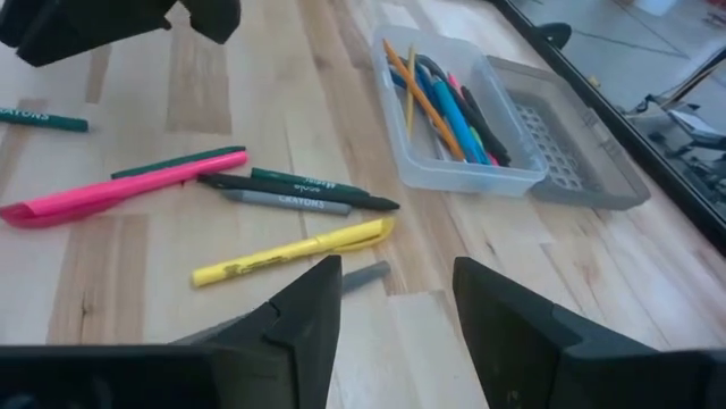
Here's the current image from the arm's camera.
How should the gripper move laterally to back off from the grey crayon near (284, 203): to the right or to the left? Right
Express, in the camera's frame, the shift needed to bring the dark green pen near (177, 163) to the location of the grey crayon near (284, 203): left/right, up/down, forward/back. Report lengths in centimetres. 7.0 centimetres right; 2.7 centimetres down; 0.8 centimetres forward
